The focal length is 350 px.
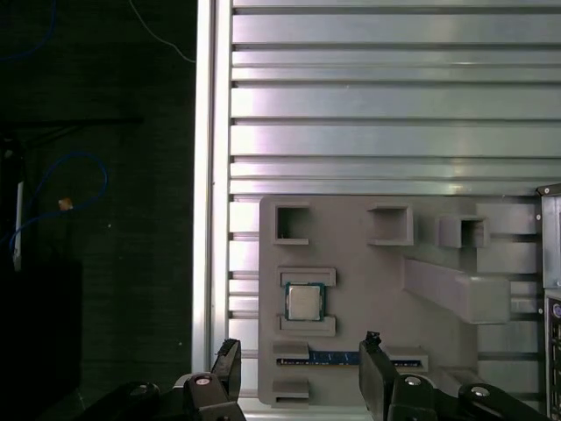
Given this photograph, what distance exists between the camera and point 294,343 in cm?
34.5

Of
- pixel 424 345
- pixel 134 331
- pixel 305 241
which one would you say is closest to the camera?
pixel 305 241

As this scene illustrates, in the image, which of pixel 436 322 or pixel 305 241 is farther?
pixel 436 322

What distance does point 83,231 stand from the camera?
1231mm

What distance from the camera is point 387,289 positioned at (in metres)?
0.347

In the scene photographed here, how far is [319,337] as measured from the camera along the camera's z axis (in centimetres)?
34.7

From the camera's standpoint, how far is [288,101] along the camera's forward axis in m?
0.365

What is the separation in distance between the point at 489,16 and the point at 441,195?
19.6cm

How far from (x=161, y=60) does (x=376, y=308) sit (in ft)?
4.034

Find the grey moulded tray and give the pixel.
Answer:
[351,264]

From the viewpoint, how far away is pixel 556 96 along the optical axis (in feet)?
1.171

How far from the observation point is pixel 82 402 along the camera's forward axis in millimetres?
1210

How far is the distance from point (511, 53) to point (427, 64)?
0.088 metres

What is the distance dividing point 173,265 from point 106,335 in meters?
0.344

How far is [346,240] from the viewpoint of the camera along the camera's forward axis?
0.350 meters

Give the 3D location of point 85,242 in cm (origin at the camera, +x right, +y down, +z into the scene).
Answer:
(-69.0, 9.7, 122.9)

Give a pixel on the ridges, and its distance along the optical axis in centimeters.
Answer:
[307, 274], 34.1 centimeters

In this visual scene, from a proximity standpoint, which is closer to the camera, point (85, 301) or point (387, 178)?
point (387, 178)

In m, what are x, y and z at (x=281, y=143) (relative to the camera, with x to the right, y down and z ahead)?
(0.003, -0.075, 0.364)
